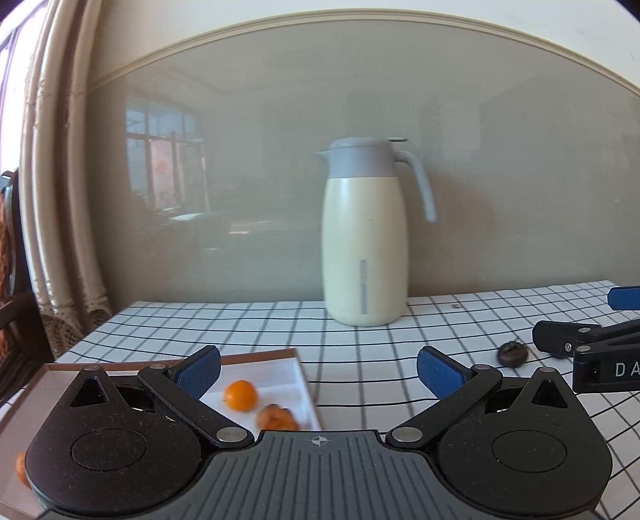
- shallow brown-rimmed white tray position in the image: 298,369
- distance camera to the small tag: no small tag in this image
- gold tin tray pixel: not visible
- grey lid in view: yes
